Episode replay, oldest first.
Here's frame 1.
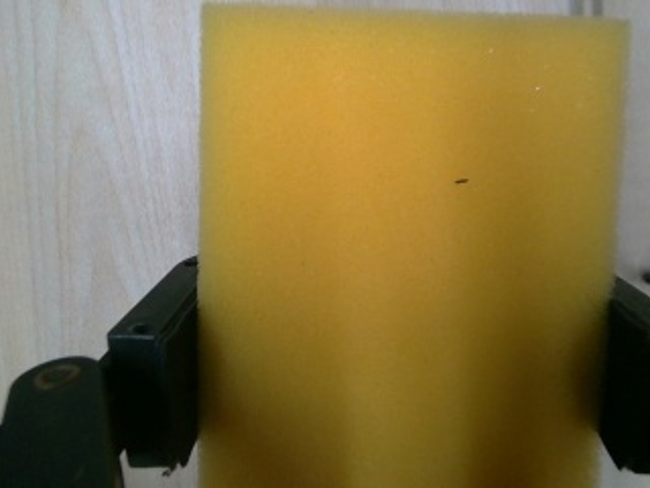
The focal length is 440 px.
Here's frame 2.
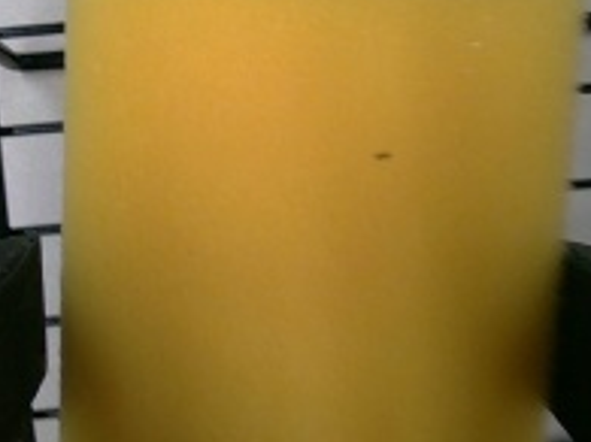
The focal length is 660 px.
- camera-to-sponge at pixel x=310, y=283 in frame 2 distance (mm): 74
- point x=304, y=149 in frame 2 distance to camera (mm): 72
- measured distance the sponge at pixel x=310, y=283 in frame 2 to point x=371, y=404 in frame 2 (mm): 16
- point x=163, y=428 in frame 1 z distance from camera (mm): 64
